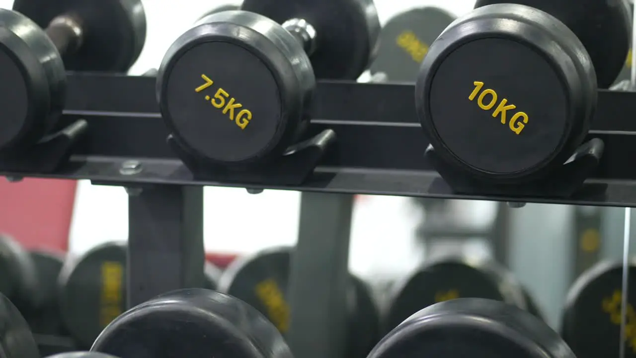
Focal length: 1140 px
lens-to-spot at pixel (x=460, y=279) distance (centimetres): 133.2
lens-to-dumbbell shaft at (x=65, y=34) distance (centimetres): 112.3
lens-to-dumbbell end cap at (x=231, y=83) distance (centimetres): 95.2
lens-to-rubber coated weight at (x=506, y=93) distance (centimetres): 88.7
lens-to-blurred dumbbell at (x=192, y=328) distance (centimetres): 93.7
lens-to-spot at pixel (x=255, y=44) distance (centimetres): 94.2
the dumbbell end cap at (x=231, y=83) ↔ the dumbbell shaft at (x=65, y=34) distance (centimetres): 25.4
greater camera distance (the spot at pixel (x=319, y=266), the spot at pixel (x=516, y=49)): spot at pixel (x=319, y=266)
